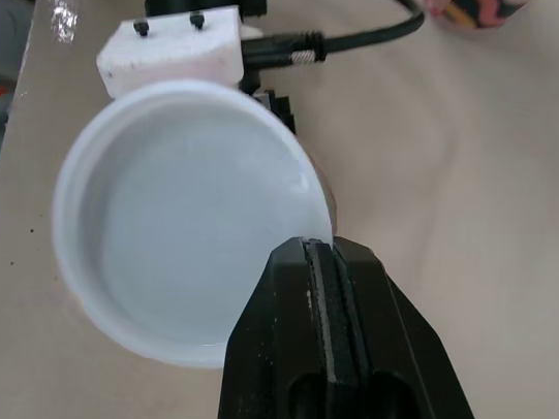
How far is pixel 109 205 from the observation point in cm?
10.0

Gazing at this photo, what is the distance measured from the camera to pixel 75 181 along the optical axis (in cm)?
9.4

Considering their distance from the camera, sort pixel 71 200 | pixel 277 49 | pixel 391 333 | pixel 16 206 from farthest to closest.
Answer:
pixel 16 206 → pixel 277 49 → pixel 71 200 → pixel 391 333

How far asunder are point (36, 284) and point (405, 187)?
0.227 m

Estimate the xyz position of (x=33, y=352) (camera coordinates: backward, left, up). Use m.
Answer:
(-0.230, 0.140, -0.082)

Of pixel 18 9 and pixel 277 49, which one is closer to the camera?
pixel 277 49

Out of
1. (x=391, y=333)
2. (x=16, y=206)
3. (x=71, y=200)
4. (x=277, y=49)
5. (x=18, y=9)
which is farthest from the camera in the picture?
(x=18, y=9)

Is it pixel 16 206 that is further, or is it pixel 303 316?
pixel 16 206

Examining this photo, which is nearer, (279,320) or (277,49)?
(279,320)

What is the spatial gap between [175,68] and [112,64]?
0.018 metres

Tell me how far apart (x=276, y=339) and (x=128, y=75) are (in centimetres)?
9.8

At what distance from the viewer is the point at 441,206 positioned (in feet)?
0.833

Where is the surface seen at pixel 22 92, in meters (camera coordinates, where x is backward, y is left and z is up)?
(-0.236, 0.150, 0.068)

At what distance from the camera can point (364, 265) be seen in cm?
7.4

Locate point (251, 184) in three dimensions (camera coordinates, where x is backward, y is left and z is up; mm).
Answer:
(-103, 7, 6)

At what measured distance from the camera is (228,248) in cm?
10.5

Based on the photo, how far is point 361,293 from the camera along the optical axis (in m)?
0.067

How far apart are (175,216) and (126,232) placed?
1.3 centimetres

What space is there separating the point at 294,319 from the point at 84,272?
0.058 metres

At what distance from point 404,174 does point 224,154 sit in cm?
17.6

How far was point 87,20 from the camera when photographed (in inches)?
9.56

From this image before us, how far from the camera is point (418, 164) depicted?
0.254 meters

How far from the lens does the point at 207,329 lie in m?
0.101
